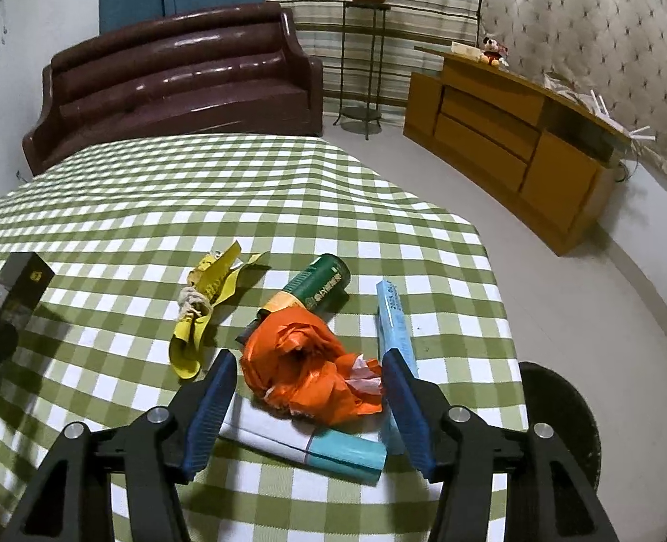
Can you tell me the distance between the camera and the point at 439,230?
9.02 inches

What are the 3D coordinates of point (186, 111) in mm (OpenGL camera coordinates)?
(-781, 883, -1357)

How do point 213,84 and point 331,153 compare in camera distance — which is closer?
point 331,153

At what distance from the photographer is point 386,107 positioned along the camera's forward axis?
2.01m

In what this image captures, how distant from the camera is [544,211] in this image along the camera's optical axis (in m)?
1.19

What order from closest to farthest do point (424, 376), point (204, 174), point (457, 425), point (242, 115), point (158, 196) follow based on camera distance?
point (457, 425), point (424, 376), point (158, 196), point (204, 174), point (242, 115)

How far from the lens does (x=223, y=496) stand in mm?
97

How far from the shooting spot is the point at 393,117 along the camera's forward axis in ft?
6.74

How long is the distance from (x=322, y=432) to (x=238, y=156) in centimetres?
33.6

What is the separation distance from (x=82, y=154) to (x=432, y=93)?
1824 millimetres

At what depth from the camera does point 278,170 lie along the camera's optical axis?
1.055 feet

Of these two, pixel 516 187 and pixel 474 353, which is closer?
pixel 474 353

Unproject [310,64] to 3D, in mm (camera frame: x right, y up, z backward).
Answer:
(-111, 1231, -1506)

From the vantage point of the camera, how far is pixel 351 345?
157mm

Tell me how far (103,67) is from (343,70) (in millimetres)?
1685

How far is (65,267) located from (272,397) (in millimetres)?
223

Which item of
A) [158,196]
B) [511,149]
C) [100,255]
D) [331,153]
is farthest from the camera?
[511,149]

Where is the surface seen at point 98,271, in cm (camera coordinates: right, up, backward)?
(-18.0, 0.2, -18.3)

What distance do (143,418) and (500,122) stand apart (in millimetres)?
1684

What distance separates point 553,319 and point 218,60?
2.43 metres

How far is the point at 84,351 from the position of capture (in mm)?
136

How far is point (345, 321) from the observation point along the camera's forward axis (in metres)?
0.17
